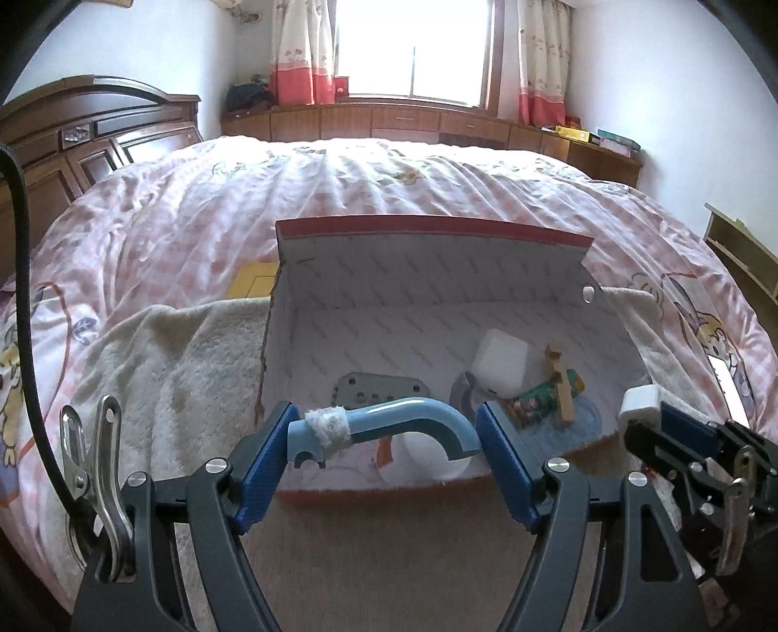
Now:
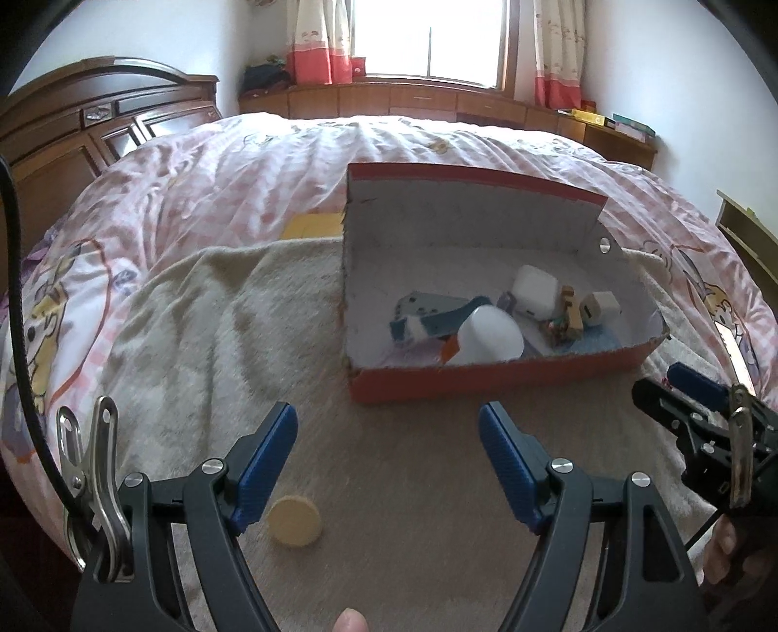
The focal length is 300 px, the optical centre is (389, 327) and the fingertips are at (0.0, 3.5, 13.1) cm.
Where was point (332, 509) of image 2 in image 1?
[267, 603]
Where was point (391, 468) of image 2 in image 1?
[322, 573]
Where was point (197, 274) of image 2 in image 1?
[139, 339]
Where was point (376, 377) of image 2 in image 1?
[294, 495]
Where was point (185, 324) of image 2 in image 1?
[127, 395]
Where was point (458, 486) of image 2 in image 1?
[395, 590]
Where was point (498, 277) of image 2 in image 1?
[460, 343]
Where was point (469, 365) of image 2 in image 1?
[398, 488]
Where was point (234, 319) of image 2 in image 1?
[171, 394]
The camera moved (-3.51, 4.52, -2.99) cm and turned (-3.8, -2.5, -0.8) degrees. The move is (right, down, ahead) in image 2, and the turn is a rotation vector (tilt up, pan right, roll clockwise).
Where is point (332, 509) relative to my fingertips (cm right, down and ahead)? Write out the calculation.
Match in image 1: (267, 603)
Lens distortion: too large to triangulate
Estimated depth ≈ 15.1 cm
Right of the camera ≈ -3.4 cm
Down from the camera ≈ 10.8 cm
Offset = (right, down, depth) - fingertips = (-3.4, 10.8, 15.1) - (0.0, 3.5, 13.1) = (-3.4, 7.3, 2.0) cm
Between the fingers? no
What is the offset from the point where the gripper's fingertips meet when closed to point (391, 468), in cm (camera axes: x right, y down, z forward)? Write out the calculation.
Match in image 1: (322, 573)
Lens distortion: too large to triangulate
Estimated depth ≈ 16.8 cm
Right of the camera ≈ 0.1 cm
Down from the camera ≈ 8.6 cm
Offset = (right, down, depth) - fingertips = (0.1, 8.6, 16.8) - (0.0, 3.5, 13.1) = (0.1, 5.1, 3.7) cm
Between the fingers? no
